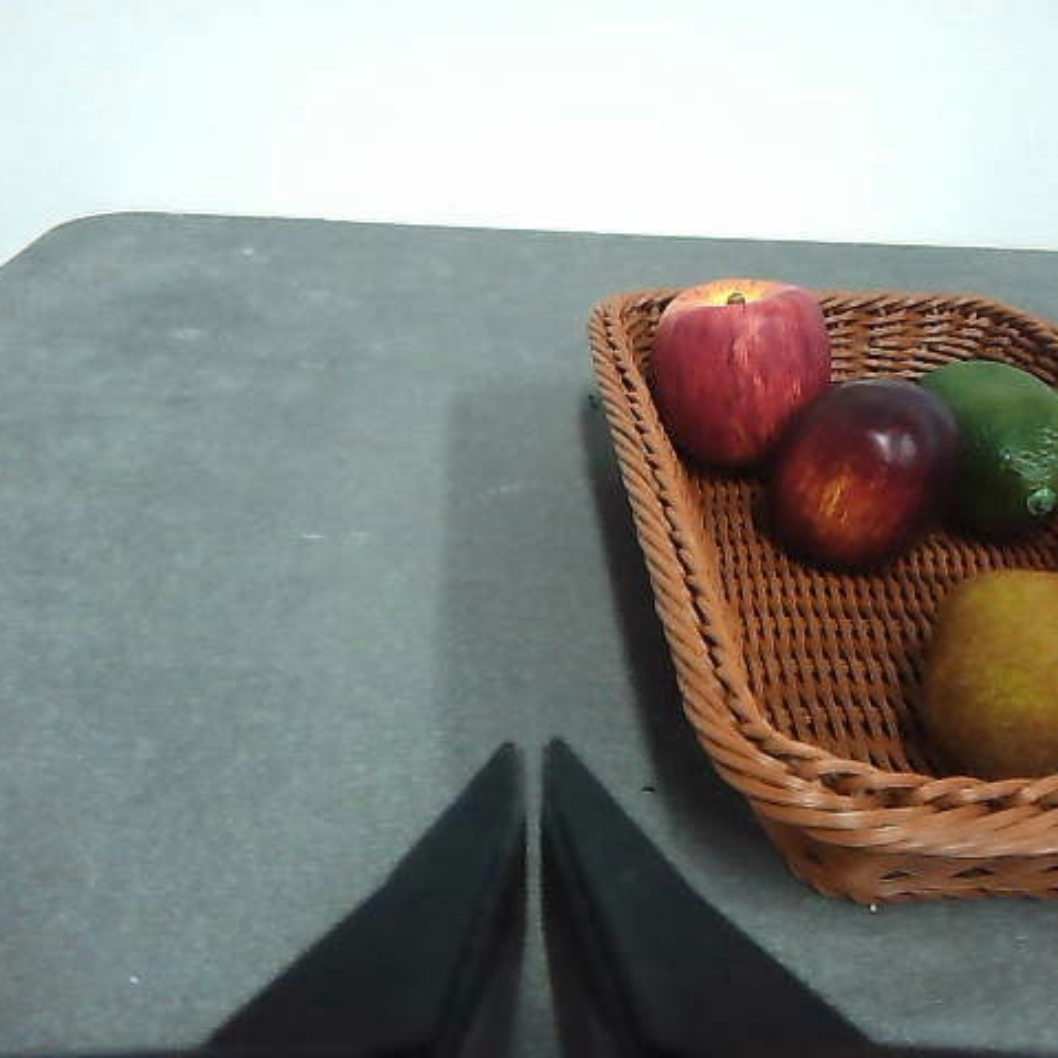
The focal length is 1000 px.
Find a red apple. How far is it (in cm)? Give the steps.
Pixel: (741, 364)
Edge pixels: (740, 281), (740, 468)
Apparent size = 468 − 281 = 187 px
True size ≈ 7.3 cm
Distance from the camera = focal length × true size ÷ apparent size = 1000 × 7.3 ÷ 187 = 39.0 cm
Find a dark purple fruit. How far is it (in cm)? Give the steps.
Pixel: (858, 468)
Edge pixels: (770, 473), (955, 473)
Apparent size = 955 − 770 = 185 px
True size ≈ 5.9 cm
Distance from the camera = focal length × true size ÷ apparent size = 1000 × 5.9 ÷ 185 = 31.9 cm
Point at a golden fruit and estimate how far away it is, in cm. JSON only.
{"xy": [1041, 675], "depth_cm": 24.2}
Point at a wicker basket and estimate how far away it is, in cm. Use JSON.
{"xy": [741, 726], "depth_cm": 20.9}
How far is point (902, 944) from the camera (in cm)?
23.7
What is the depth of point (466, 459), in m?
0.426
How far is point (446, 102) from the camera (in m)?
0.671
